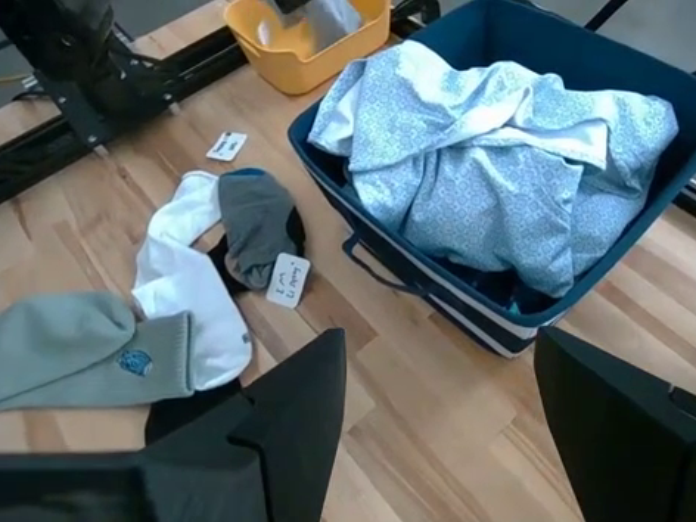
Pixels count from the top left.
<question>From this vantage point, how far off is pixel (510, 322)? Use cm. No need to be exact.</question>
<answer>About 30cm.</answer>
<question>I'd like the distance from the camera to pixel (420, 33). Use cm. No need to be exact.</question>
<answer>47cm.</answer>
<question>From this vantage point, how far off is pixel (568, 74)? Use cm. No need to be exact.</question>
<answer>It's 46cm away.</answer>
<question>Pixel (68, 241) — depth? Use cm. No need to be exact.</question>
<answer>Roughly 59cm from the viewpoint.</answer>
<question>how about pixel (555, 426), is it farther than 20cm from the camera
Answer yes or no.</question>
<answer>no</answer>
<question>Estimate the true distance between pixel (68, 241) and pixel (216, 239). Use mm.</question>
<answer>approx 179mm</answer>
